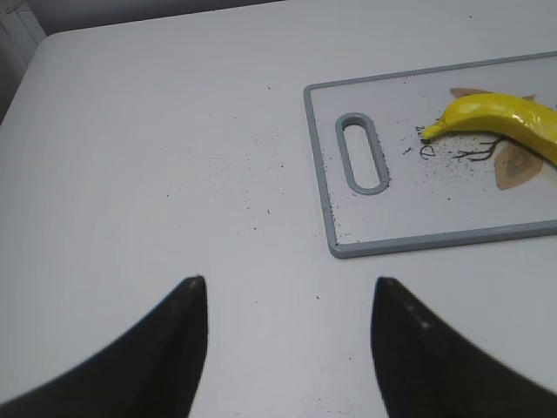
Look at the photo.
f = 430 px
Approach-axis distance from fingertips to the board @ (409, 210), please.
10.1 inches
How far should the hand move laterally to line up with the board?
4.4 inches to the right
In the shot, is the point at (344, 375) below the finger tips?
yes
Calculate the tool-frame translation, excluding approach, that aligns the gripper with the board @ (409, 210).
4.4 inches to the right, 2.9 inches down
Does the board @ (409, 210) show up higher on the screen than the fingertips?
yes
